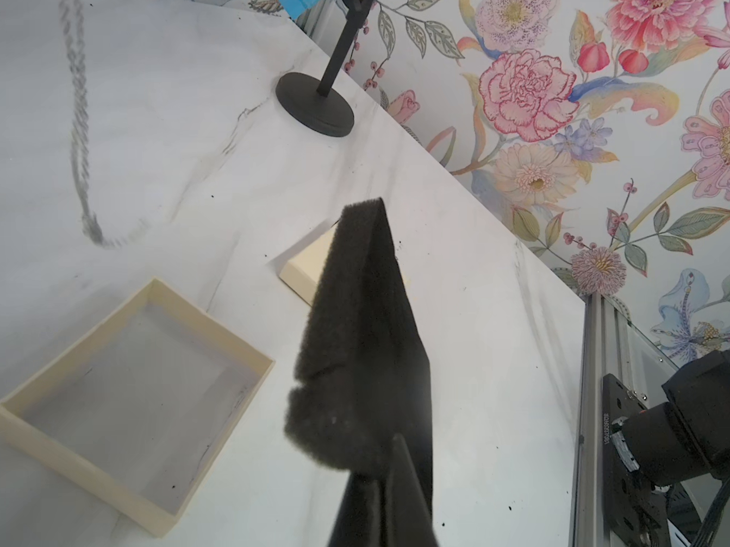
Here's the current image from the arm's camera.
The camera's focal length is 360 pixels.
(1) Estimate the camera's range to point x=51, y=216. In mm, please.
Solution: 242
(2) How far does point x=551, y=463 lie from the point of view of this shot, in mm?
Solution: 334
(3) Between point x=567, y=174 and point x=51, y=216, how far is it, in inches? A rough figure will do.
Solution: 26
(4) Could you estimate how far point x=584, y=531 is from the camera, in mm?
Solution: 304
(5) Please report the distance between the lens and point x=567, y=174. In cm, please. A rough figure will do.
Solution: 59
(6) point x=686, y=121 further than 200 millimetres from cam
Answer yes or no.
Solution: yes
